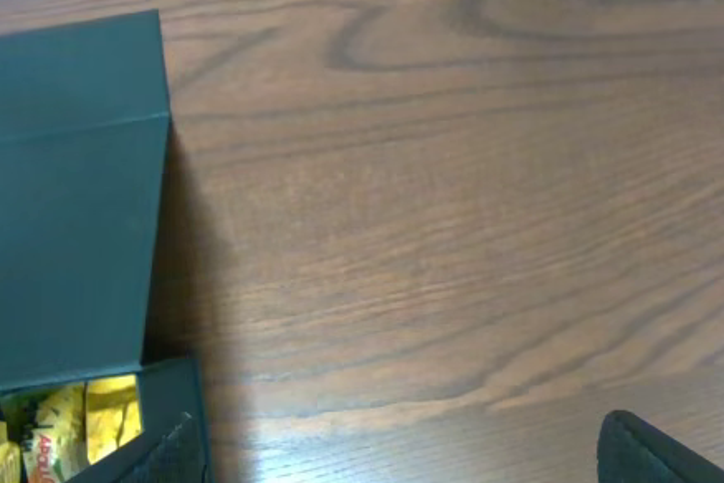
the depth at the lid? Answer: About 34.1 cm
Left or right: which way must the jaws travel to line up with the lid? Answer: Left
